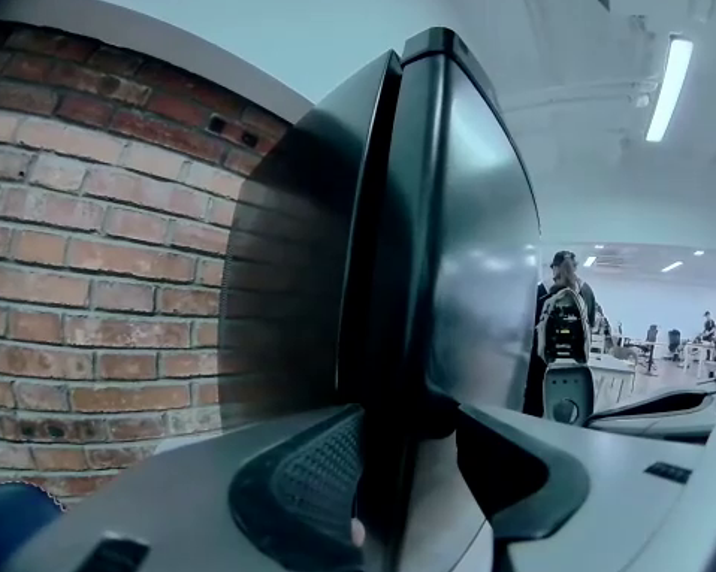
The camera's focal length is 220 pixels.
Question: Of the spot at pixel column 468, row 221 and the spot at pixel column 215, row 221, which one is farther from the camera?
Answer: It would be the spot at pixel column 215, row 221.

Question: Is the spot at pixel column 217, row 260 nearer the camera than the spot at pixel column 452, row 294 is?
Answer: No

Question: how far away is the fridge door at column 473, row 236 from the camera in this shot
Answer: Roughly 3.8 inches from the viewpoint.

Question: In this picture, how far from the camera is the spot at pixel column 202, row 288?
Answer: Around 16.4 inches.

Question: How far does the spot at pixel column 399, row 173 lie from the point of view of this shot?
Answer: About 3.6 inches from the camera.

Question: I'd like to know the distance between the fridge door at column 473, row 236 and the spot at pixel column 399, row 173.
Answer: Roughly 1.8 inches.

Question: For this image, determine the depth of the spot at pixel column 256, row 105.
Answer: That's 17.3 inches.

